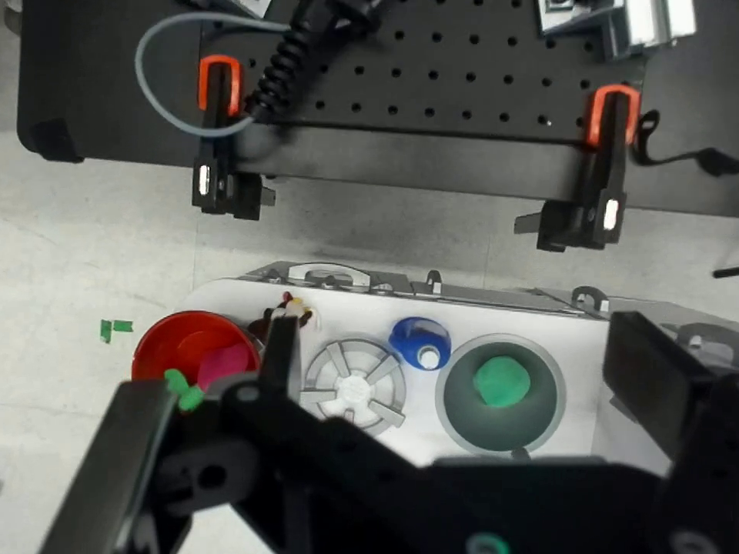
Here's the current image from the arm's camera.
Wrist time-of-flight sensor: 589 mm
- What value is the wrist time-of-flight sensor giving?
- The wrist time-of-flight sensor reads 589 mm.
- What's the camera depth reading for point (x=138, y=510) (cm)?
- Around 8.4cm.
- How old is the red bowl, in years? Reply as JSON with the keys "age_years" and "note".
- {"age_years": null, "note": "The photo can't show how old the bowl is."}
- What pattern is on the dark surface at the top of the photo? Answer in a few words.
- Rows of small round holes
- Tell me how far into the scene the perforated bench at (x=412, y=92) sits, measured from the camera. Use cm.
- About 39.4cm from the camera.
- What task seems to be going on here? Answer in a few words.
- Perhaps moving items around a toy kitchen
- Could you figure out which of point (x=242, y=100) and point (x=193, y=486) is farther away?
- Point (x=242, y=100) sits farther back.
